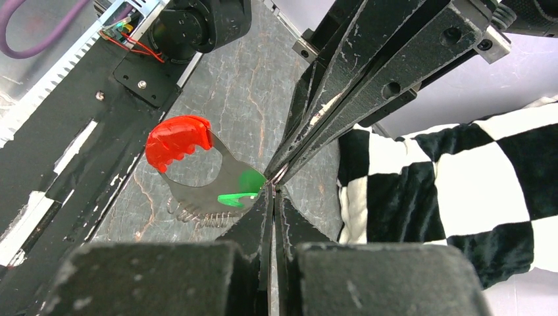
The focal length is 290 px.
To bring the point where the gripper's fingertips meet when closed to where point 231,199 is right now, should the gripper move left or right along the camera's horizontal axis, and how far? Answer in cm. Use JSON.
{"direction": "left", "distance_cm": 2.7}

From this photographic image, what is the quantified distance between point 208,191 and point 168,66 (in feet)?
0.922

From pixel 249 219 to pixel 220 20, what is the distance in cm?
28.0

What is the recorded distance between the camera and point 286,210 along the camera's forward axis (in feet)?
0.353

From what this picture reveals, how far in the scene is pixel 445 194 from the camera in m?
0.519

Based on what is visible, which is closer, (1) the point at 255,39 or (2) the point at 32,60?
(2) the point at 32,60

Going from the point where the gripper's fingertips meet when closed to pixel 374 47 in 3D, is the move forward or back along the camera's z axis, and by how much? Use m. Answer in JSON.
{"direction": "back", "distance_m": 0.019}

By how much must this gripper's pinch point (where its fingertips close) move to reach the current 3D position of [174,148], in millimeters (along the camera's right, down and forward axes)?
(-67, -24, 40)

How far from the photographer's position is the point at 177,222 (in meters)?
0.387

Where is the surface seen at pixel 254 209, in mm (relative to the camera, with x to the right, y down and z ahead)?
(-9, 19, 109)

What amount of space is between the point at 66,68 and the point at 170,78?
12.0cm

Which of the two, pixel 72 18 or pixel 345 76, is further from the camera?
pixel 72 18

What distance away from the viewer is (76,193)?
1.038ft

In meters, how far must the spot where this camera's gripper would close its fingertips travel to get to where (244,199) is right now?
0.030

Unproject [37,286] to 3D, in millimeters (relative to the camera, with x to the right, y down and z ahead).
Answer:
(-242, 128, 285)

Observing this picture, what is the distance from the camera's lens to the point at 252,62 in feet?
1.711

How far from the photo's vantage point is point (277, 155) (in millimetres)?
161

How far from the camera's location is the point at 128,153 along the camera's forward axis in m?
0.358

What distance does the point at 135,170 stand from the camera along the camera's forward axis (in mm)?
362

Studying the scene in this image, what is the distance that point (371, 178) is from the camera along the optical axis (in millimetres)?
556

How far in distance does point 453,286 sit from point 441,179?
575 mm

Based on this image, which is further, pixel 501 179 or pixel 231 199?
pixel 501 179

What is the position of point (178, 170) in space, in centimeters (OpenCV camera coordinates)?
(-13.9, 1.6, 40.0)

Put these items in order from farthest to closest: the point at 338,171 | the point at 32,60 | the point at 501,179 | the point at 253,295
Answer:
the point at 338,171
the point at 501,179
the point at 32,60
the point at 253,295

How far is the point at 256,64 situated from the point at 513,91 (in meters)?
0.600

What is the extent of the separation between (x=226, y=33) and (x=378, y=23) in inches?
9.57

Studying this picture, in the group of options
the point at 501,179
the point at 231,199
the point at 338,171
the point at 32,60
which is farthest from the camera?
the point at 338,171
